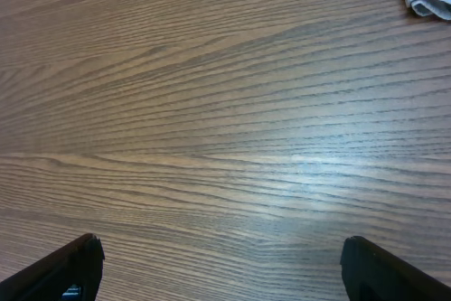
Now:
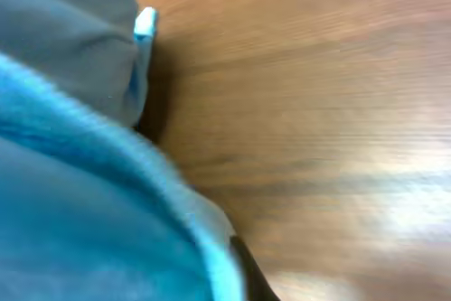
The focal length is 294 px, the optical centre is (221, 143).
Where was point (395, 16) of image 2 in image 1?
out of view
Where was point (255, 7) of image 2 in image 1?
out of view
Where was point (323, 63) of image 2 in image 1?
out of view
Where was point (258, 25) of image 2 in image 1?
out of view
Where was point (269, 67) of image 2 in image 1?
out of view
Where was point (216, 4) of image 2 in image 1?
out of view
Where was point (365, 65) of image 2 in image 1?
out of view
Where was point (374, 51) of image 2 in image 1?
out of view
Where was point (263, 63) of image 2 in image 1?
out of view
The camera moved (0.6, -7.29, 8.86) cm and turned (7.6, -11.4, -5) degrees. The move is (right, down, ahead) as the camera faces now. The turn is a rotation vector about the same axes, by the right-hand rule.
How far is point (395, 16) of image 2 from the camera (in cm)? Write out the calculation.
In image 1: out of view, so can't triangulate
Estimated depth ≈ 20.7 cm
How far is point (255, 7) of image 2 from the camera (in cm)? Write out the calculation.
In image 1: out of view, so can't triangulate
Estimated depth ≈ 28.2 cm
